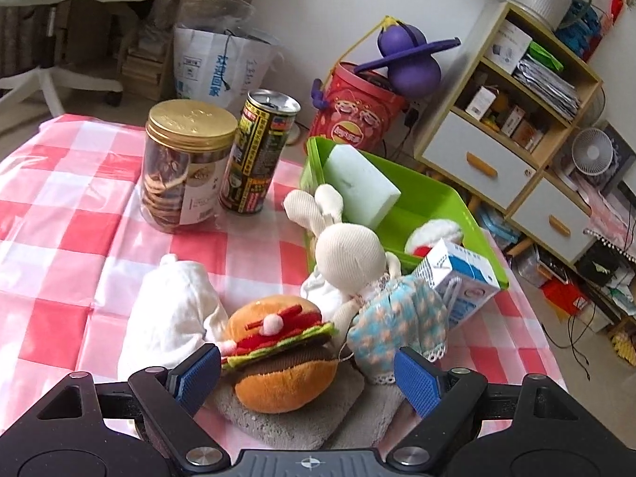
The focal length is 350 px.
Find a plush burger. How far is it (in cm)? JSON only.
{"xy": [278, 362], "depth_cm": 19.7}
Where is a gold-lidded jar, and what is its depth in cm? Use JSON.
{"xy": [189, 135], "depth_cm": 25.2}
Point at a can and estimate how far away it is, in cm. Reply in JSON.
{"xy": [270, 112], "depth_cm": 29.2}
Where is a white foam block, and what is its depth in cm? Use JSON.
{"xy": [369, 195], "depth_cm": 40.6}
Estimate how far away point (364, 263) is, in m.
0.26
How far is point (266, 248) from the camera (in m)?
0.36
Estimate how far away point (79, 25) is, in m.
0.97
